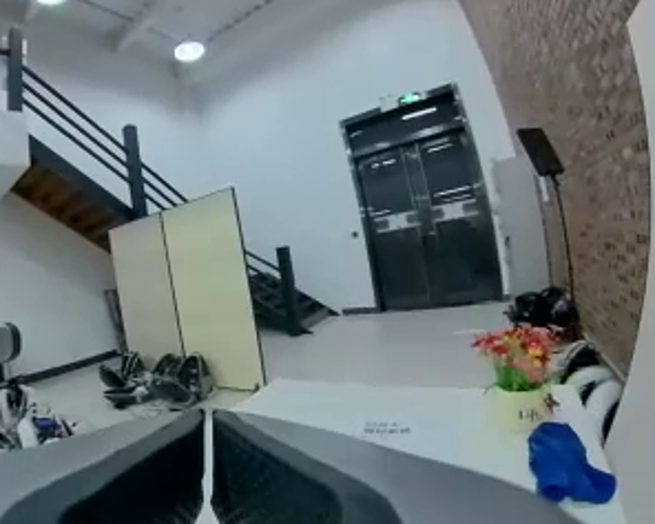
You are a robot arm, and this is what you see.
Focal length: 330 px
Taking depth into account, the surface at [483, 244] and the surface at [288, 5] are 5.39 m apart.
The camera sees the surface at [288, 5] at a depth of 5.46 m.
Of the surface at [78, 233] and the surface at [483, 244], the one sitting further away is the surface at [483, 244].
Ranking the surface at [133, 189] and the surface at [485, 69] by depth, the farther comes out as the surface at [485, 69].
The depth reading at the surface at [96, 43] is 4.29 m.
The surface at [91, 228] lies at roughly 3.91 m from the camera.
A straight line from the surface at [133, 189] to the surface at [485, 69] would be 5.46 m long.
